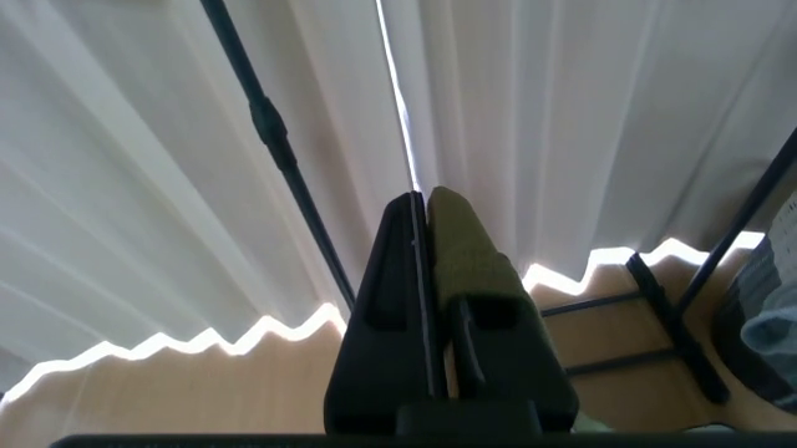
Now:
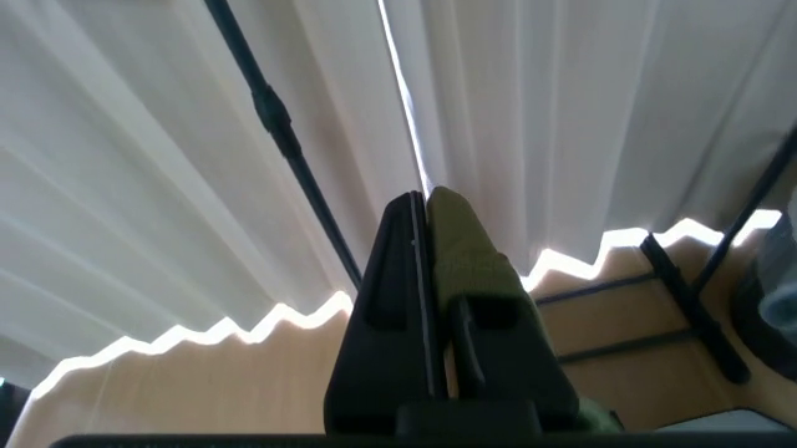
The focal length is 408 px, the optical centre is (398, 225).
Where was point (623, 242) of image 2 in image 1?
[609, 259]
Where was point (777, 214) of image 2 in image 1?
[760, 236]
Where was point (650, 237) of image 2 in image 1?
[636, 255]
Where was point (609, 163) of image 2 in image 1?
[599, 183]
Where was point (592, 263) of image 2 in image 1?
[578, 279]
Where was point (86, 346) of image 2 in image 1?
[64, 350]
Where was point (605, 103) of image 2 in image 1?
[597, 125]
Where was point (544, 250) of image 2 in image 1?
[532, 265]
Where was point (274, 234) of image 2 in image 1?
[264, 242]
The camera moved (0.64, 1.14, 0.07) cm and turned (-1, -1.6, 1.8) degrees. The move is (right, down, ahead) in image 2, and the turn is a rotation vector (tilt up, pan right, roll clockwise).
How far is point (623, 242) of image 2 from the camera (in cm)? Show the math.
Same point in image 1: (609, 259)
Lens distortion: small
Without the rotation = (609, 259) rotated by (1, 1.6, -1.8) degrees = (624, 245)
Parallax in y = 245 − 242 = 3 px, too small to triangulate
Estimated depth ≈ 117.0 cm
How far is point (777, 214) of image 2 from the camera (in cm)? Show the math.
Same point in image 1: (760, 236)
Lens distortion: small
Without the rotation = (760, 236) rotated by (1, 1.6, -1.8) degrees = (781, 217)
Parallax in x = 781 − 777 = 4 px, too small to triangulate
Estimated depth ≈ 97.9 cm
